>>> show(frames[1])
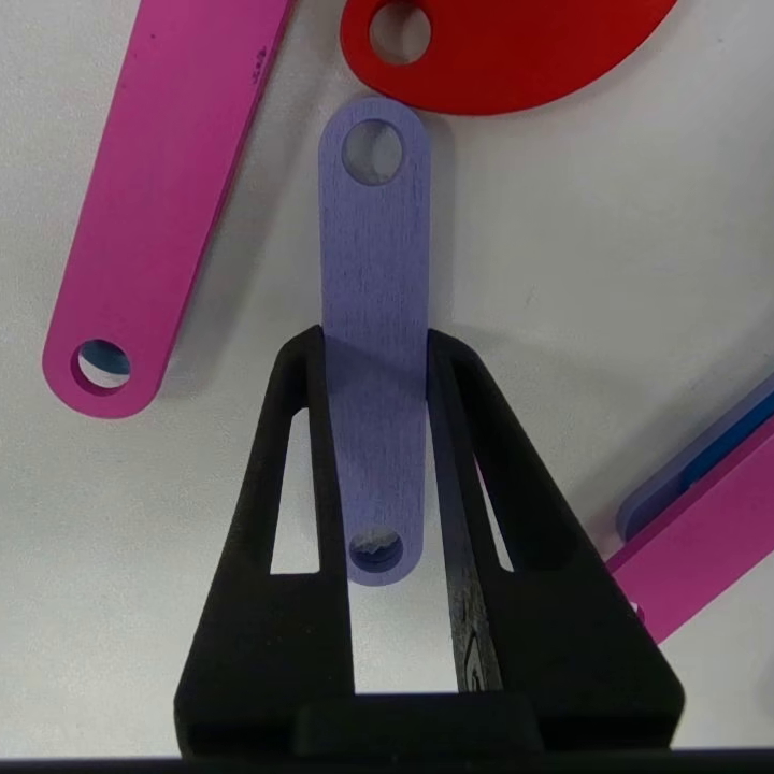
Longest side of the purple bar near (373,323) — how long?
85mm
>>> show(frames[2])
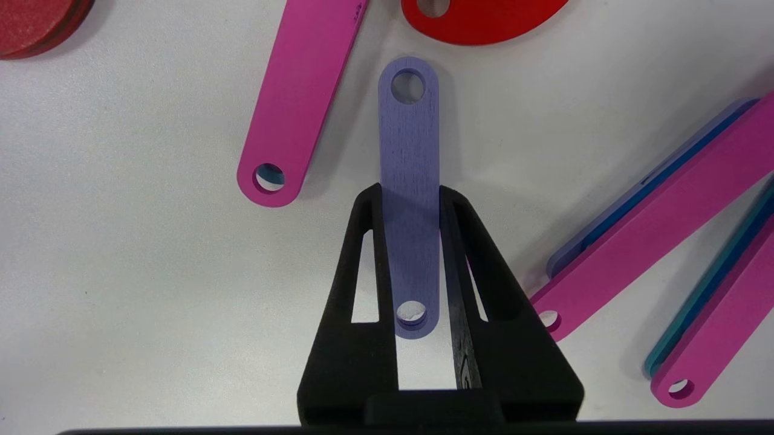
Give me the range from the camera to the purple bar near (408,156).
114mm
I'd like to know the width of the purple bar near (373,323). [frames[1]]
17mm
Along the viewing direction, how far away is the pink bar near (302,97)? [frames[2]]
111mm
